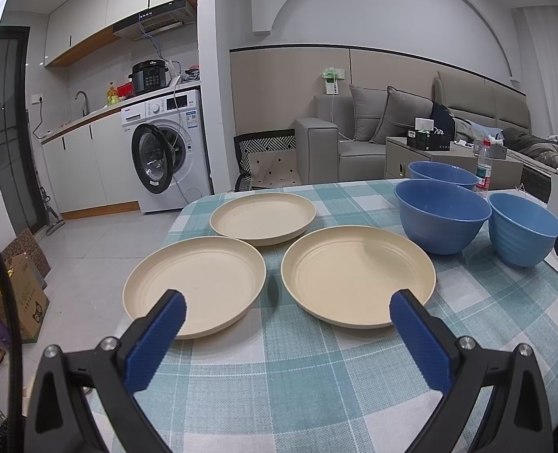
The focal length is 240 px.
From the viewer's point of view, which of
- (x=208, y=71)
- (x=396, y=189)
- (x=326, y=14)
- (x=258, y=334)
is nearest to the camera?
(x=258, y=334)

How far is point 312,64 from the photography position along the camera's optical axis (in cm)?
173.6

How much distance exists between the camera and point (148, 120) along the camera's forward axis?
1.370 metres

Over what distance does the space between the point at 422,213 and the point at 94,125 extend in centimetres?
218.4

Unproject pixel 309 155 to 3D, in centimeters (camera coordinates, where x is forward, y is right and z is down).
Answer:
(136.9, 17.4, -41.5)

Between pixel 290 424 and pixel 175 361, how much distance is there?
0.132 meters

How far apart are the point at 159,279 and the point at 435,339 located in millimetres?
343

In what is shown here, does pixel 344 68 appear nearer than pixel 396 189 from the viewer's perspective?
No

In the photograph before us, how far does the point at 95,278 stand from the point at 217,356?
1258 millimetres

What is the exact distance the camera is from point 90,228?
1579 millimetres

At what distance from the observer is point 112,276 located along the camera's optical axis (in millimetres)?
1044

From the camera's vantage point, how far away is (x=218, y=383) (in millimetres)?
189

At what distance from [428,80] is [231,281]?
2.578 metres

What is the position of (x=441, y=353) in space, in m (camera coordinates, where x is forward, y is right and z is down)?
(0.059, 0.053, 0.043)

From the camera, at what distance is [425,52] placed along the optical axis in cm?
161.5

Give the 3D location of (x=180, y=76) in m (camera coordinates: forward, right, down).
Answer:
(1.391, -0.713, -1.061)

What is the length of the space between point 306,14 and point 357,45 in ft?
1.778

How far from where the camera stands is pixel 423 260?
0.284 meters

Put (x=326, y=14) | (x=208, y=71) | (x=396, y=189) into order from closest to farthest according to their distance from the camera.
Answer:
(x=396, y=189)
(x=208, y=71)
(x=326, y=14)

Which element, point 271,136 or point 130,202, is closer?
point 130,202

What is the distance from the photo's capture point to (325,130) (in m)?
1.276

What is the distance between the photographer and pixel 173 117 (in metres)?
1.387

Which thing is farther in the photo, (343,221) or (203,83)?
(203,83)
